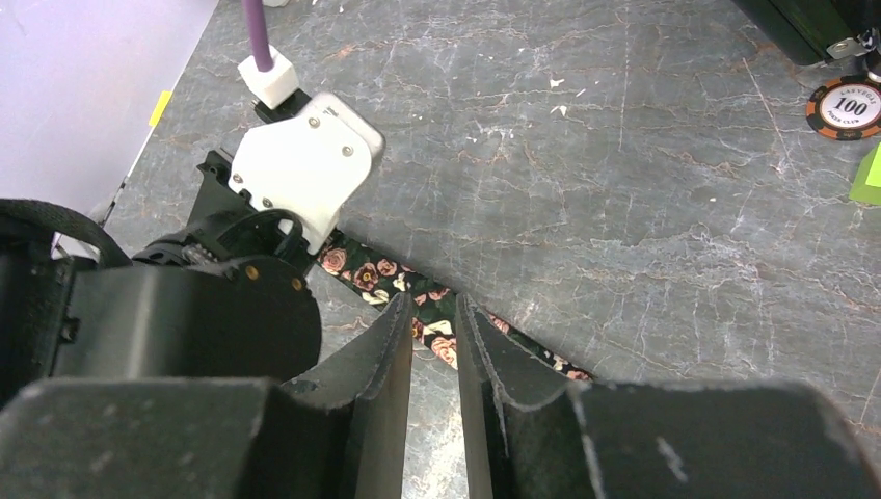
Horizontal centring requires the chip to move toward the left.
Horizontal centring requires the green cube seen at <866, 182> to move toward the left.
